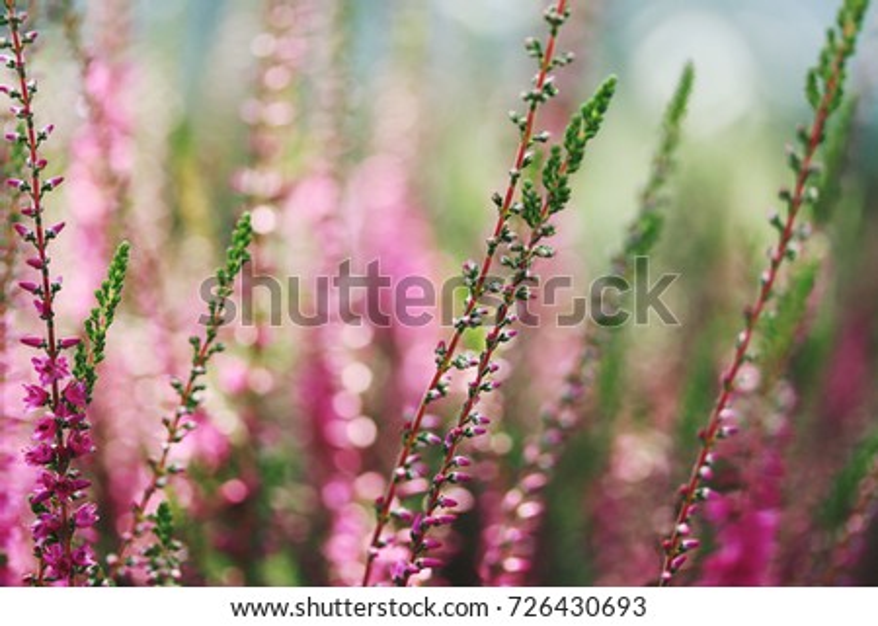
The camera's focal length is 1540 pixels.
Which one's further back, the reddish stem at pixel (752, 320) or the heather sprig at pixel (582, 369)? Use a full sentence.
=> Between the reddish stem at pixel (752, 320) and the heather sprig at pixel (582, 369), the more distant from the lens is the heather sprig.
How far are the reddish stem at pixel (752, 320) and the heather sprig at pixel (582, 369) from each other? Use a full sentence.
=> distance from the reddish stem at pixel (752, 320) to the heather sprig at pixel (582, 369) is roughly 7.4 centimetres
